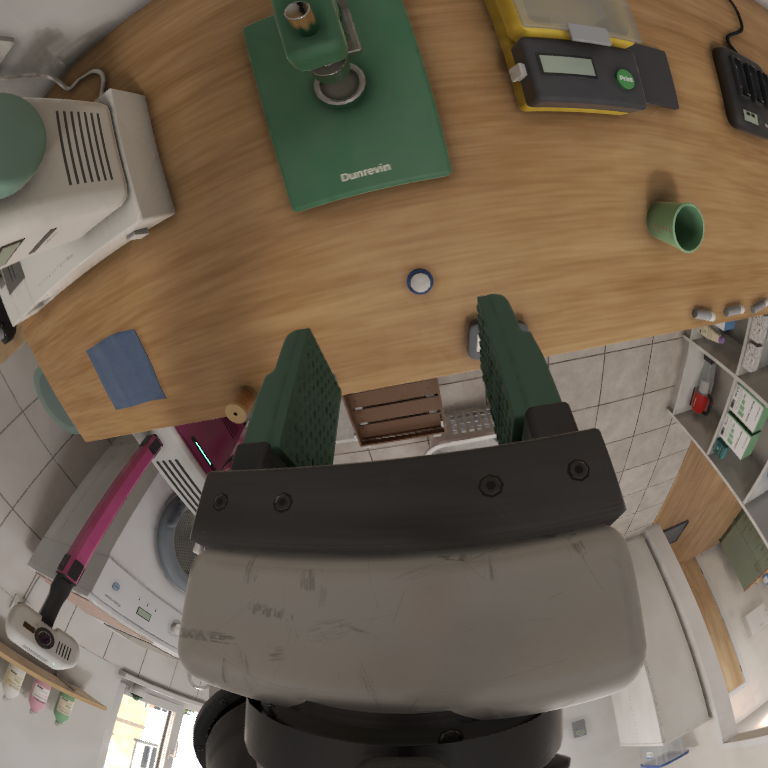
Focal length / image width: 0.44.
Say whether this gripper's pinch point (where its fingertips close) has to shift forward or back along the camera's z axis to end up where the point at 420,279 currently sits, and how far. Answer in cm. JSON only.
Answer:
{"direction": "forward", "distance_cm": 20.9}

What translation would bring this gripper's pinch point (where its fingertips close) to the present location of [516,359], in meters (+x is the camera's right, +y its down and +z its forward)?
(0.029, 0.007, -0.044)

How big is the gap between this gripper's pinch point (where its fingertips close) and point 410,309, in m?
0.24

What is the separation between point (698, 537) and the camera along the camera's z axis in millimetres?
2405

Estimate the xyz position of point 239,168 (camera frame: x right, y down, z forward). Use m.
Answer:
(-0.152, -0.226, 0.283)

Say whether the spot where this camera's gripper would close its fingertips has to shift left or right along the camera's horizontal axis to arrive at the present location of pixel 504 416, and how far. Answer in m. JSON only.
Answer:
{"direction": "right", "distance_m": 0.026}

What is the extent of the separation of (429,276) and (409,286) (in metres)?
0.02

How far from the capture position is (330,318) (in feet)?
1.22

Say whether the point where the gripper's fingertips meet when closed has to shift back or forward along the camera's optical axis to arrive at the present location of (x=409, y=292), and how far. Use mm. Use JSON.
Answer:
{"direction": "forward", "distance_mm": 224}

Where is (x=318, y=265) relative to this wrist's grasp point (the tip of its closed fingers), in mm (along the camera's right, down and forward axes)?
(-76, -112, 210)

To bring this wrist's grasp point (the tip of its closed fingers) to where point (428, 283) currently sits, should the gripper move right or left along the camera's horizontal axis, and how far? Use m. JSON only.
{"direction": "right", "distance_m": 0.040}

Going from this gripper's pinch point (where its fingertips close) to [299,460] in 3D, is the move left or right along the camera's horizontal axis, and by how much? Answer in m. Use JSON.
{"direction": "left", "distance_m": 0.032}

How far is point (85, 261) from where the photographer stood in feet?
0.88

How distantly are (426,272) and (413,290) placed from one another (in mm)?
24

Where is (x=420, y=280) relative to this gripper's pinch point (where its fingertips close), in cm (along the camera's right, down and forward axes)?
(3.1, -9.4, 20.9)

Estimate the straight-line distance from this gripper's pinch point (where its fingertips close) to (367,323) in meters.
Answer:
0.25

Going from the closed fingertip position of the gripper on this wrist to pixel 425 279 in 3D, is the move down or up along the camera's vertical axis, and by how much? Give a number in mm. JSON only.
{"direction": "up", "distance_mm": 95}

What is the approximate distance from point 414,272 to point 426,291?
0.96 inches

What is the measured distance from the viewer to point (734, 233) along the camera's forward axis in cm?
26.2

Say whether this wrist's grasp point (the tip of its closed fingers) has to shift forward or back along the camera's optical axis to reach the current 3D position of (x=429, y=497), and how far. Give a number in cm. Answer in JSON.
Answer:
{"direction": "back", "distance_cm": 6.9}
